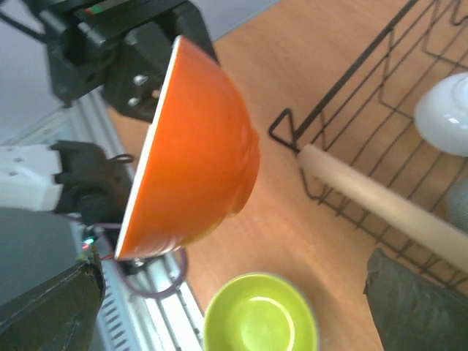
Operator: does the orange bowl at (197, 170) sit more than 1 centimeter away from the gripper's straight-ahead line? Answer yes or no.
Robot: Yes
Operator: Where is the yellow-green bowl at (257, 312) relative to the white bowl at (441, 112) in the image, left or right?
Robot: left
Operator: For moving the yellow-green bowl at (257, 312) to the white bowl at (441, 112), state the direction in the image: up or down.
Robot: up
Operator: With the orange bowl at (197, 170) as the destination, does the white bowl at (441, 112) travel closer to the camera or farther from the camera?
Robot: closer
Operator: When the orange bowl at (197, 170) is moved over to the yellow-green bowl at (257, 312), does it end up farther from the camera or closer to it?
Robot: farther
